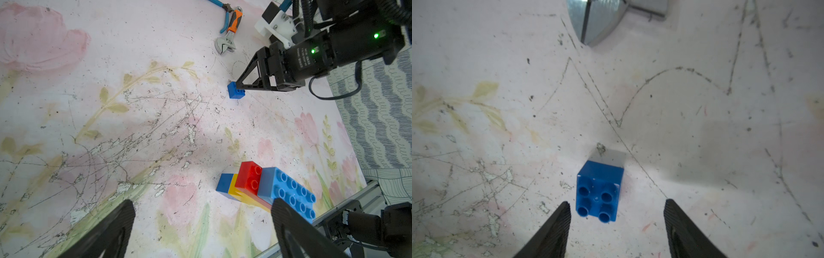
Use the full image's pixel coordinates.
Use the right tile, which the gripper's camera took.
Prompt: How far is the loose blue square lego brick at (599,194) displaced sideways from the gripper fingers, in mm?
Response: Left 12 millimeters.

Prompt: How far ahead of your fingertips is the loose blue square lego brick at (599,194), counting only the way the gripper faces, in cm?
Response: 0.7 centimeters.

